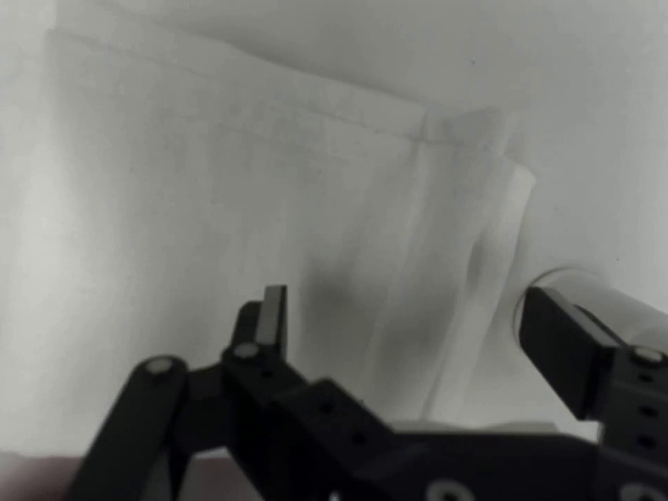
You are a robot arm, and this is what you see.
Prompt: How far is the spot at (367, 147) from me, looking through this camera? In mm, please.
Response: 199 mm

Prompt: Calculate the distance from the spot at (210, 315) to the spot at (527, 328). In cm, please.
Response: 11 cm

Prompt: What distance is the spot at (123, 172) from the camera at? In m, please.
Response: 0.18 m

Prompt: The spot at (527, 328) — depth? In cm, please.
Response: 17 cm

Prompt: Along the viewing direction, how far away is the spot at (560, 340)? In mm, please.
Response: 147 mm

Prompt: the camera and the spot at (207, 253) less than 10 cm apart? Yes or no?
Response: no

